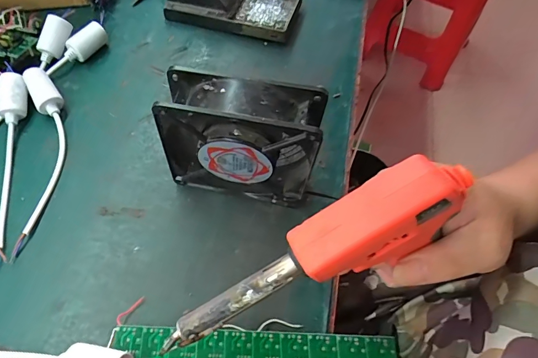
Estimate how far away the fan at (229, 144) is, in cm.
31.0
